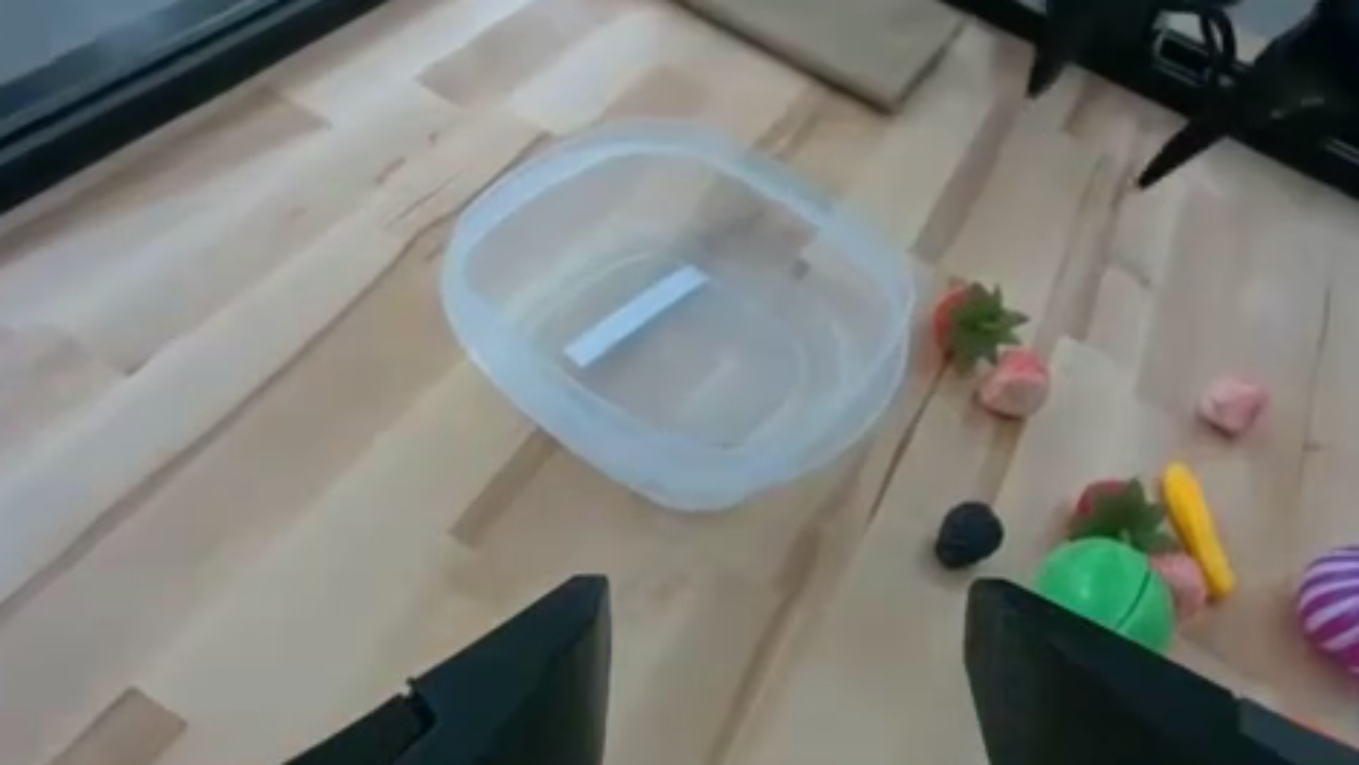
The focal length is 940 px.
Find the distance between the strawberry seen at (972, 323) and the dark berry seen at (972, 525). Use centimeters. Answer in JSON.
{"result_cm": 11.3}
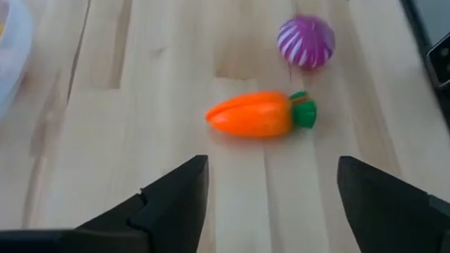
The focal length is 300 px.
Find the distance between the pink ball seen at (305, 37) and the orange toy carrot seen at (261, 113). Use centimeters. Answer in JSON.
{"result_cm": 8.9}
